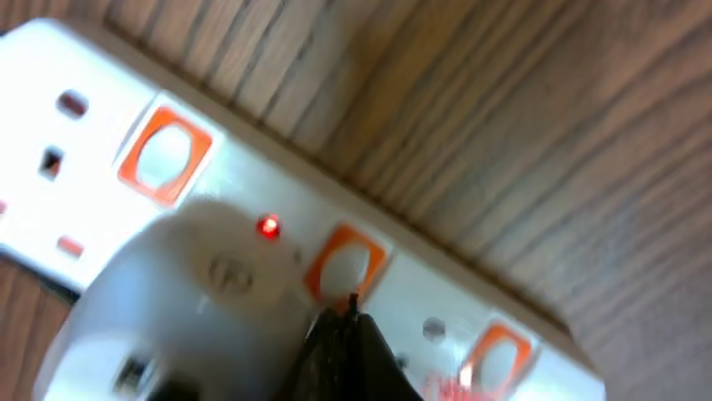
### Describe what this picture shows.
A blurry close-up of a white power strip with orange-framed switches on a brown wood-grain surface, with a pale rounded object over part of it and a dark shape at the bottom edge.

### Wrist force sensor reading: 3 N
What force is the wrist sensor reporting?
The wrist sensor is reporting a force of 3 N.

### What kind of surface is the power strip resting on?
A brown wood-grain surface

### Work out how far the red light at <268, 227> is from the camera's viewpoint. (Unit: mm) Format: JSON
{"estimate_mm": 96}

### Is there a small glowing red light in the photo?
Yes, a small red light is glowing.

